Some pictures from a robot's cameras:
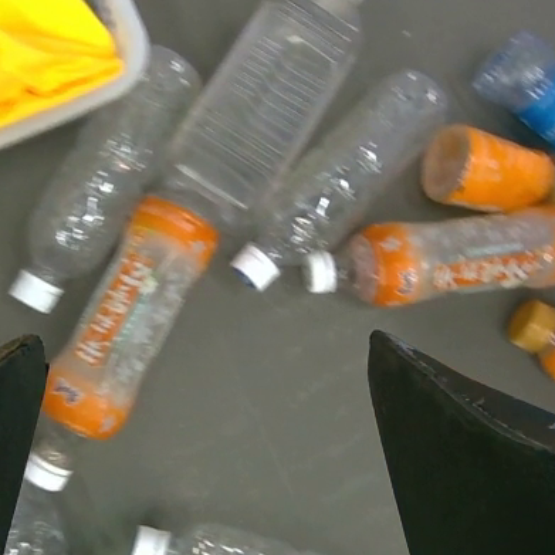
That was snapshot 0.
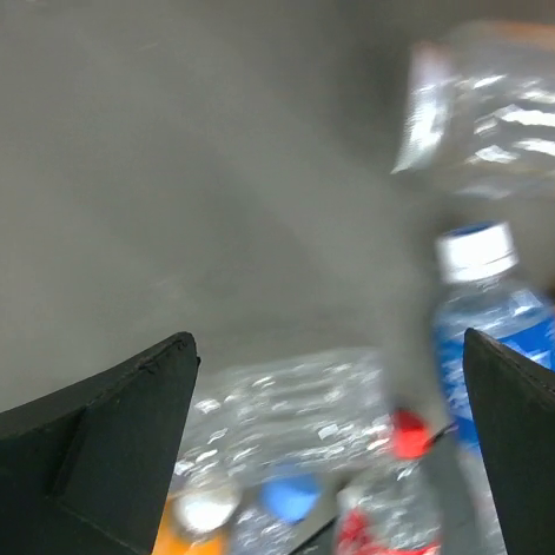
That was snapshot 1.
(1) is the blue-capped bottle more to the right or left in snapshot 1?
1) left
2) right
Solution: 2) right
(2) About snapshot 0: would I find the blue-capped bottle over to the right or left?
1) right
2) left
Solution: 1) right
